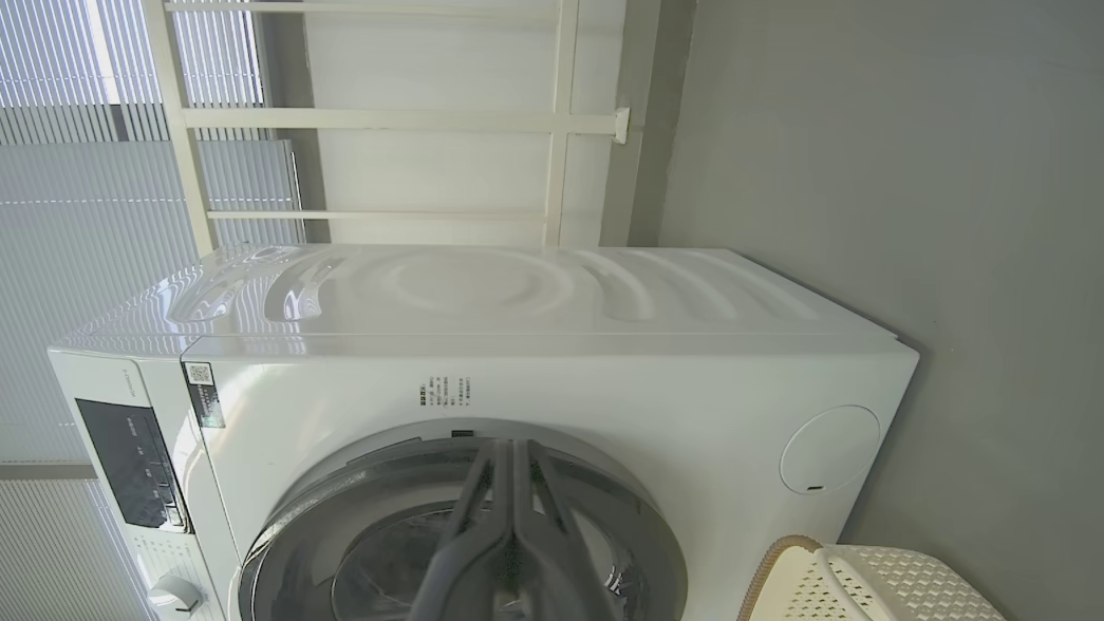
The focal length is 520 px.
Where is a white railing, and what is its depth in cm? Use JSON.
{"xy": [560, 125], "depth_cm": 107.0}
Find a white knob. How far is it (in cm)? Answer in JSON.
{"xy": [174, 597], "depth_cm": 48.5}
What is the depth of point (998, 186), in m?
0.395
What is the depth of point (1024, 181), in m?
0.376
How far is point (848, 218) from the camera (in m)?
0.562
